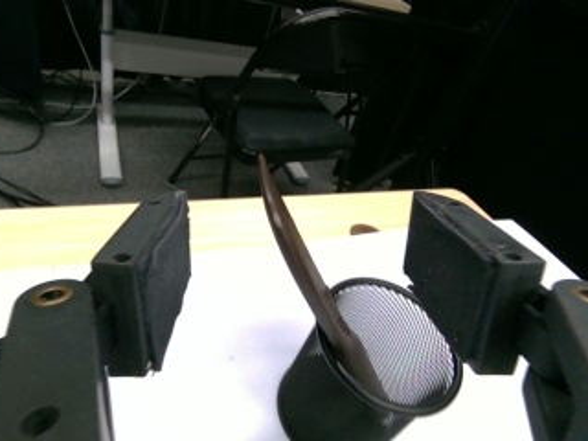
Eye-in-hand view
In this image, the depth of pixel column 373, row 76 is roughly 1134 millimeters.
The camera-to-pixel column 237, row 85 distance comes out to 937 millimeters.
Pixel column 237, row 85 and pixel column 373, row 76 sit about 418 millimeters from each other.
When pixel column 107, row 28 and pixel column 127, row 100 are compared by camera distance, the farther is pixel column 127, row 100.
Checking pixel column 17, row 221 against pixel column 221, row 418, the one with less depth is pixel column 221, row 418.
